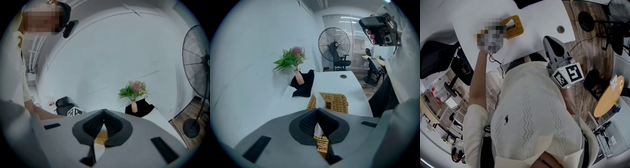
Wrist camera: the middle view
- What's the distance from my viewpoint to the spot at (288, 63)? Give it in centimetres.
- About 27.6 cm
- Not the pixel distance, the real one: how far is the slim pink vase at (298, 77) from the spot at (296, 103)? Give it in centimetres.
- About 20.8 cm
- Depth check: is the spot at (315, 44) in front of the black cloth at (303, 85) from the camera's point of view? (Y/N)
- N
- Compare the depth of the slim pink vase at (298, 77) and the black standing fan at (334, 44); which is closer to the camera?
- The slim pink vase
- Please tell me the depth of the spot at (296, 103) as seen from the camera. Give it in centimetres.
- About 28.7 cm
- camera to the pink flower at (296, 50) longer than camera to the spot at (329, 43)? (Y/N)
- N
